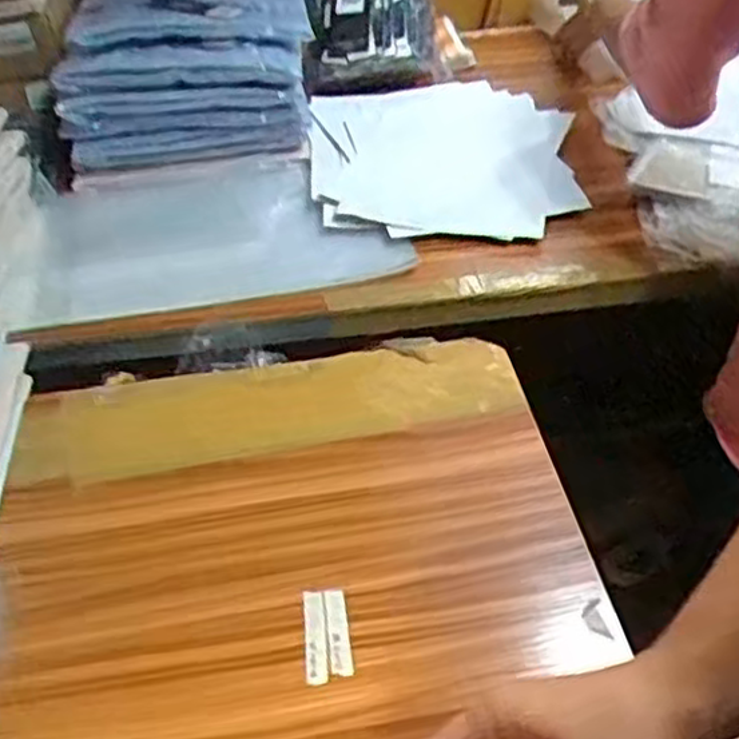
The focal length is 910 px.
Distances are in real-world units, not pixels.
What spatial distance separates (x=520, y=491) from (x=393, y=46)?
679mm

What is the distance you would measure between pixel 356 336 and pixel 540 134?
434 mm

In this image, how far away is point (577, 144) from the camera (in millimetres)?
981

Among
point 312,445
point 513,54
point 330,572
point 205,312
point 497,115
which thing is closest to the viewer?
point 330,572

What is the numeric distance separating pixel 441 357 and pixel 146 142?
411mm

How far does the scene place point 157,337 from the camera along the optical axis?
2.608 feet

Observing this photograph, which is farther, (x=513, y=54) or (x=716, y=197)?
(x=513, y=54)

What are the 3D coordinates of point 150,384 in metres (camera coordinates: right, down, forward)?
(-0.176, 0.012, 0.731)

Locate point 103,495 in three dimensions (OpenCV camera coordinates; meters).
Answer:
(-0.190, 0.090, 0.652)

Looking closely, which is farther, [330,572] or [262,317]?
[262,317]

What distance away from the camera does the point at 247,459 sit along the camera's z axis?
67.3cm

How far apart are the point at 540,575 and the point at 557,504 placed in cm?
6.4

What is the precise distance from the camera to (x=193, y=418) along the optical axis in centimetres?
69.6

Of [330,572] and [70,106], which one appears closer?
[330,572]

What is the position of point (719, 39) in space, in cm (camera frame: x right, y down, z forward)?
(29.1, -27.5, 75.0)

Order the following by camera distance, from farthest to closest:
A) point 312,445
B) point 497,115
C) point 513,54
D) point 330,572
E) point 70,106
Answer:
point 513,54 > point 497,115 > point 70,106 > point 312,445 > point 330,572

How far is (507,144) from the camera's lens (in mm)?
1135

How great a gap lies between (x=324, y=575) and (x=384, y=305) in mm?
299

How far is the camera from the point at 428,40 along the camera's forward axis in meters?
1.163

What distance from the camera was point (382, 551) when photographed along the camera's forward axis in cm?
61.0

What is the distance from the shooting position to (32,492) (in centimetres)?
65.8

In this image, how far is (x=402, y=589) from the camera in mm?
584

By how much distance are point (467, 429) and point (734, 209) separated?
372 mm
